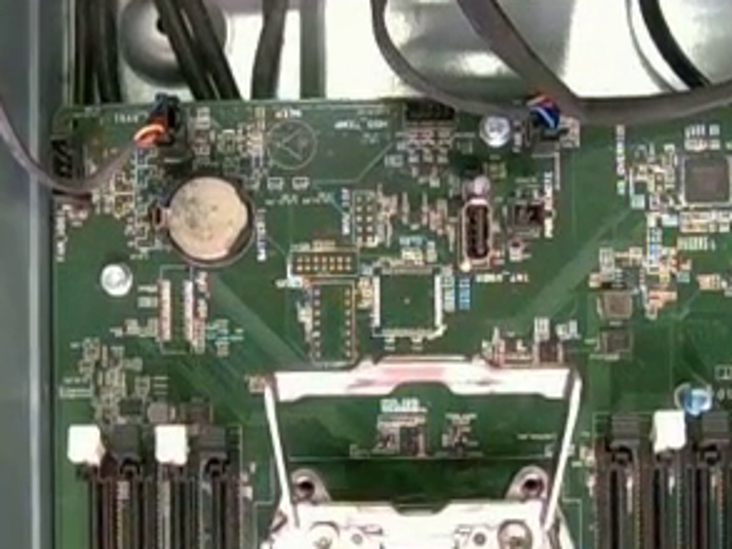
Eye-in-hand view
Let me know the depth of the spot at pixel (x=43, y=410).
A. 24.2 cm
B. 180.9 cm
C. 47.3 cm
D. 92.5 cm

A

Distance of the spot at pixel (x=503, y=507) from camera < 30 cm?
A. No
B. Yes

B

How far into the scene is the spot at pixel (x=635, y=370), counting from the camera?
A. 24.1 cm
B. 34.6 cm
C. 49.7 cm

A

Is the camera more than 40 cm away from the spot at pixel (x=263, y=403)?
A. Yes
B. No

B

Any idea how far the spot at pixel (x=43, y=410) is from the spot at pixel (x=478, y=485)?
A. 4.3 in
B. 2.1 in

A

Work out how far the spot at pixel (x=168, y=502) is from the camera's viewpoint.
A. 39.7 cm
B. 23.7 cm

B

